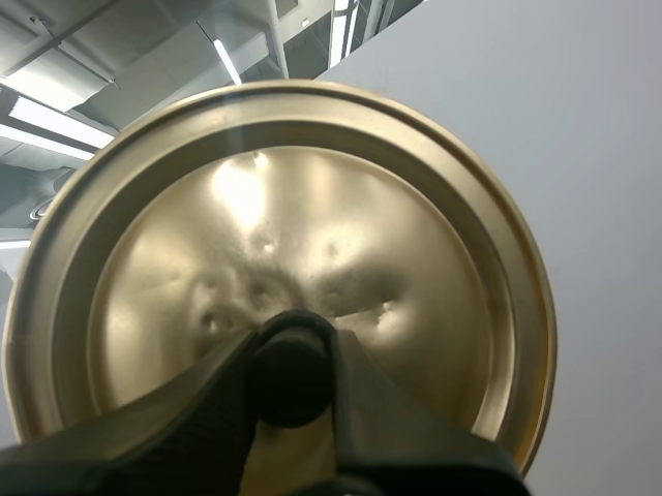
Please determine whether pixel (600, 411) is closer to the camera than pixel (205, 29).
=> Yes
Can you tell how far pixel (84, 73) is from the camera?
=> Along the camera's viewing axis, pixel (84, 73) is 2.15 metres out.
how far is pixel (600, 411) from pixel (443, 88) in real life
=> Measured point to point, pixel (443, 88) and pixel (600, 411) are 0.35 metres apart.
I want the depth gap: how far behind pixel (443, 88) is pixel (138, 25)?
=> The depth gap between pixel (443, 88) and the farther pixel (138, 25) is 1.63 metres.
